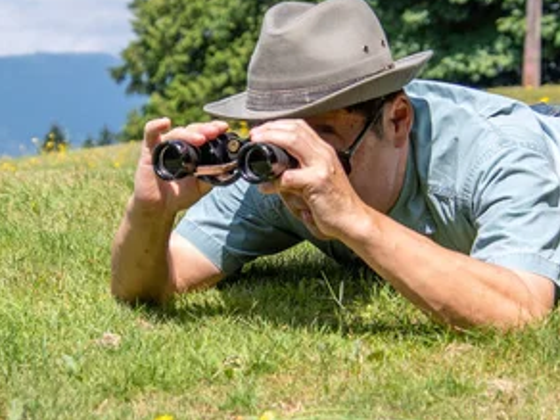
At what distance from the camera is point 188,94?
3920 centimetres

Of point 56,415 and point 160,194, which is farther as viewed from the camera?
point 160,194

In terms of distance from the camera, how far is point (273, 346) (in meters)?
3.42

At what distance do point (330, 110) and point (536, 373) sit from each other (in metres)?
0.97

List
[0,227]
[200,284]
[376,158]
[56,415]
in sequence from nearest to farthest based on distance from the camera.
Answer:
[56,415] → [376,158] → [200,284] → [0,227]

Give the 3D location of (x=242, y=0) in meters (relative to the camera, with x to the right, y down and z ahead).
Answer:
(-1.29, -7.21, 37.02)

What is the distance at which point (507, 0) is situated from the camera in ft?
91.2

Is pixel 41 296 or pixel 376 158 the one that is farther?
pixel 41 296

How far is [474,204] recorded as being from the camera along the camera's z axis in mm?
3499

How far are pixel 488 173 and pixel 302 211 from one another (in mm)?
631

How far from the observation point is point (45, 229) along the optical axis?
17.0 feet

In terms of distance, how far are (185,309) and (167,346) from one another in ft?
1.70

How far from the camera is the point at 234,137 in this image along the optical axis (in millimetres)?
3442

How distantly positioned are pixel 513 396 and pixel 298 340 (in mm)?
763

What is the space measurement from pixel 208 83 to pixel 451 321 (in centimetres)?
3567

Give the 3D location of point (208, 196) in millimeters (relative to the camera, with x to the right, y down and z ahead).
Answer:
(-277, -52, 4124)

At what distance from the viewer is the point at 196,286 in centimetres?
408

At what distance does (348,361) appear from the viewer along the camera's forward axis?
3.30m

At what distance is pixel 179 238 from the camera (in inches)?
161

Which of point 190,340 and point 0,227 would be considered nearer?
point 190,340

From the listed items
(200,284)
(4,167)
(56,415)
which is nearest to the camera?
(56,415)

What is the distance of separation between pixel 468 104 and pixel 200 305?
1232 mm

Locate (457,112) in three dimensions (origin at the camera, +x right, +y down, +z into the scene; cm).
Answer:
(59, -33, 360)
